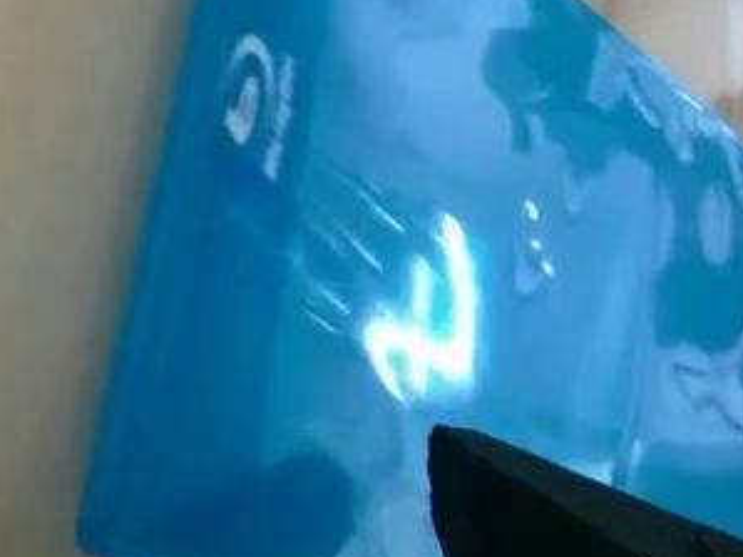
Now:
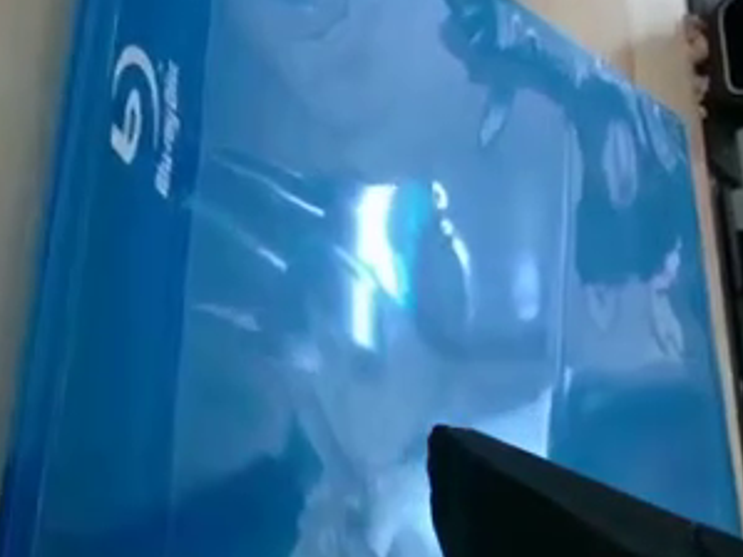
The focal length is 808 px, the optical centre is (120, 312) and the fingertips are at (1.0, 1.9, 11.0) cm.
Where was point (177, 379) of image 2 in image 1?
[269, 361]
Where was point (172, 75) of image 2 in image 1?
[288, 68]
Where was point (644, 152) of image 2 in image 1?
[738, 206]
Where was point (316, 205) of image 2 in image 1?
[398, 221]
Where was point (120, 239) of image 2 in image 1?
[223, 219]
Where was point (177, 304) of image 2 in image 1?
[275, 290]
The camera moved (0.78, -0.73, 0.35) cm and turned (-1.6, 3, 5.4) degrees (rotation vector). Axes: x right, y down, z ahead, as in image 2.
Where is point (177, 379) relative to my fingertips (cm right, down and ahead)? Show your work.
In image 1: (269, 361)
Lens distortion: small
With the camera's turn undone = (269, 361) rotated by (1.6, -3, -5.4) degrees = (228, 326)
Shift in y = 326 − 379 = -53 px
Pixels from centre = 326 − 312 = 14 px
Depth = (focal length × move down − pixels from centre × move ahead) ÷ shift = (808 × (-0.73) − 14 × 0.35) ÷ (-53) = (-589.84 − 4.9) ÷ (-53) = -594.74 ÷ (-53) = 11.2 cm
Right of the camera = (x − centre x) × depth ÷ focal length = (177 − 120) × 11.2 ÷ 808 = 0.8 cm
Down from the camera = (y − centre y) × depth ÷ focal length = (379 − 312) × 11.2 ÷ 808 = 0.9 cm
Offset = (right, down, depth) − fingertips = (0.8, 0.9, 11.2) − (1.0, 1.9, 11.0) = (-0.2, -1.0, 0.2) cm
Is that point where the fingertips would close? maybe
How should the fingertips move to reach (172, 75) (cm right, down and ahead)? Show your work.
In image 1: (288, 68)
Lens distortion: small
With the camera's turn undone = (288, 68) rotated by (1.6, -3, -5.4) degrees = (221, 33)
Shift in x = 221 − 172 = 49 px
Pixels from centre = 221 − 120 = 101 px
Depth = (focal length × move right − pixels from centre × move ahead) ÷ shift = (808 × 0.78 − 101 × 0.35) ÷ 49 = (630.24 − 35.35) ÷ 49 = 594.89 ÷ 49 = 12.1 cm
Right of the camera = (x − centre x) × depth ÷ focal length = (172 − 120) × 12.1 ÷ 808 = 0.8 cm
Down from the camera = (y − centre y) × depth ÷ focal length = (75 − 312) × 12.1 ÷ 808 = -3.5 cm
Offset = (right, down, depth) − fingertips = (0.8, -3.5, 12.1) − (1.0, 1.9, 11.0) = (-0.2, -5.4, 1.1) cm
Is that point where the fingertips would close? no
